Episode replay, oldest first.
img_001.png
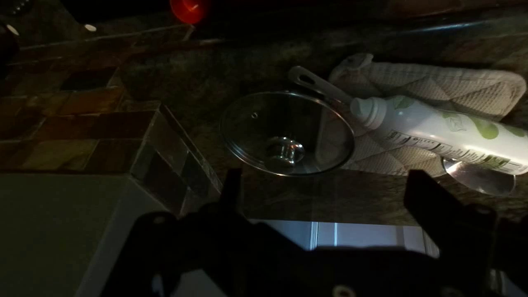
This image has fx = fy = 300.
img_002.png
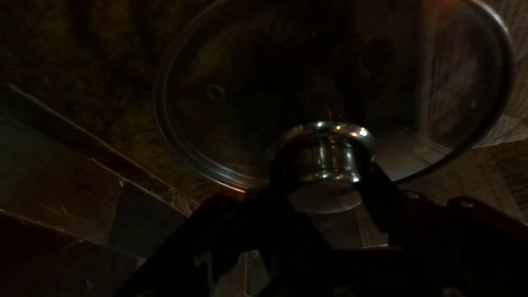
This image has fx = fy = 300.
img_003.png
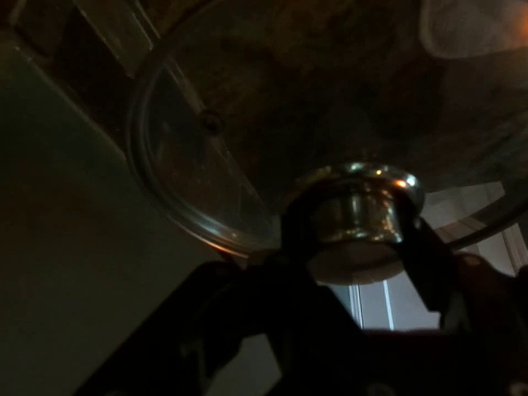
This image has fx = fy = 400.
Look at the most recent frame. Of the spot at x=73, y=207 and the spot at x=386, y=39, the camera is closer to the spot at x=386, y=39.
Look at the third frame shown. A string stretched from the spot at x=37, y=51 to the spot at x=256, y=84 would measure 125 mm.
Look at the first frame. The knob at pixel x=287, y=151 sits 408 mm from the camera.
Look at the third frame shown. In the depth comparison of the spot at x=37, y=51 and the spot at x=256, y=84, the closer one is the spot at x=256, y=84.
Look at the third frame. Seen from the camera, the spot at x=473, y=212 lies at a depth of 205 mm.
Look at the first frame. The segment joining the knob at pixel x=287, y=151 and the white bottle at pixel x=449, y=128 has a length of 188 mm.
